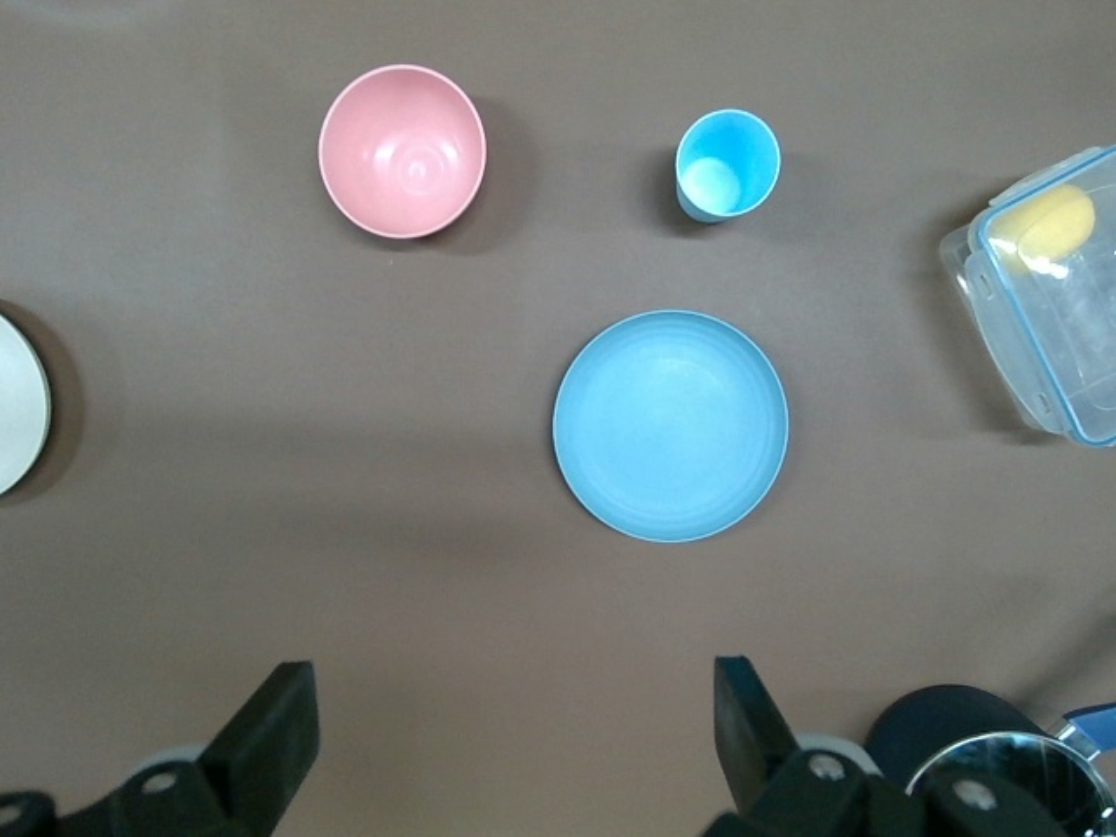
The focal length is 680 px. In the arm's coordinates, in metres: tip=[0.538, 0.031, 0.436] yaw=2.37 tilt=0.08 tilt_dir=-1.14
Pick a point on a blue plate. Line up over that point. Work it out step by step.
Blue plate: at (672, 426)
Spot straight below the gripper: (584, 446)
Error right in the picture ≈ 0.077 m
Error up in the picture ≈ 0.017 m
Picture right, in the arm's axes = (cos(yaw), sin(yaw)) = (cos(2.37), sin(2.37)) = (-0.717, 0.697)
Picture up, in the arm's axes = (-sin(yaw), cos(yaw)) = (-0.697, -0.717)
Move = error right × picture right + error up × picture up = 0.077 × (-0.717, 0.697) + 0.017 × (-0.697, -0.717) = (-0.067, 0.041) m
New position = tip + move = (0.538, 0.031) + (-0.067, 0.041) = (0.471, 0.072) m
Distance to move = √((-0.067)² + 0.041²) = 0.079 m
Already lined up (within 0.02 m)? 0.079 ≥ 0.02, so no
